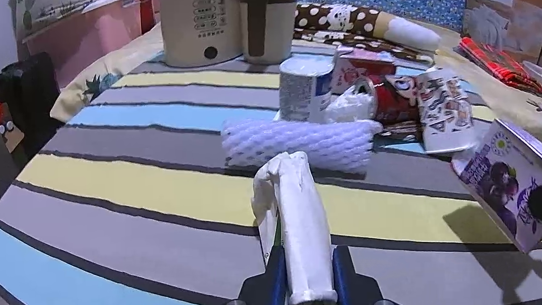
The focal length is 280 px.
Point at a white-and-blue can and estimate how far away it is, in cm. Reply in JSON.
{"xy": [304, 88], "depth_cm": 21.9}
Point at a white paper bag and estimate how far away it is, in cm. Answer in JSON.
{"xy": [304, 222], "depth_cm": 11.2}
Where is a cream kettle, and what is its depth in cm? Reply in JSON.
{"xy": [204, 9], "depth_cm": 31.2}
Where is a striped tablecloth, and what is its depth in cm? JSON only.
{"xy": [134, 190], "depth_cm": 17.9}
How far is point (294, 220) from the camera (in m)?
0.111
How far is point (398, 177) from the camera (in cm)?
21.7
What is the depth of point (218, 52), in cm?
36.6
